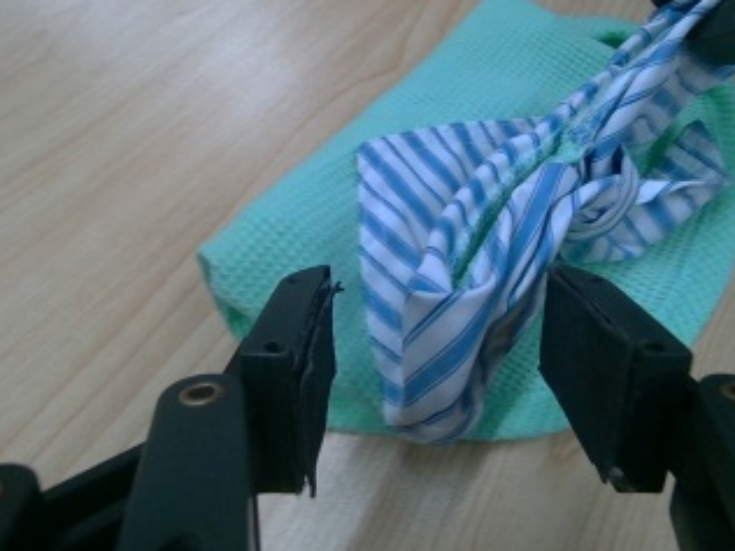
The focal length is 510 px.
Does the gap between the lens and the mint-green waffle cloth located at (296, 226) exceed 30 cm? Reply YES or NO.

NO.

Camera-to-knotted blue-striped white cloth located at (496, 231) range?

10.0 cm.

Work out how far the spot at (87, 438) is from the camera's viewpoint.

14.9 cm.

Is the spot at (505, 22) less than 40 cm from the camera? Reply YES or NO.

YES.

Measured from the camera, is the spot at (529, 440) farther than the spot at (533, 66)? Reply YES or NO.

NO.

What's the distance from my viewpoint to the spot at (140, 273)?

17.4 cm.

